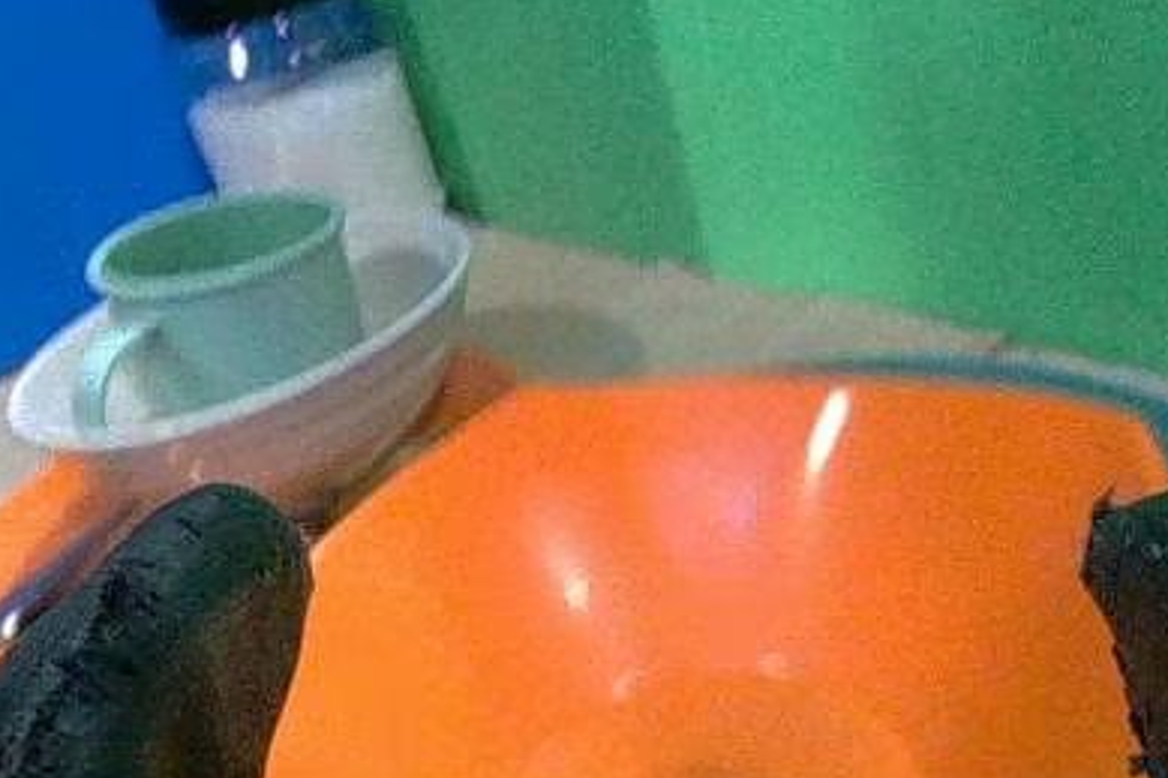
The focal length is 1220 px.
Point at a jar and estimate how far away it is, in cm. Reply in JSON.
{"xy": [301, 100], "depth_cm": 52.3}
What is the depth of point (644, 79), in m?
0.434
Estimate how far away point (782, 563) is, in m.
0.262
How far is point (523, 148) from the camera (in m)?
0.514
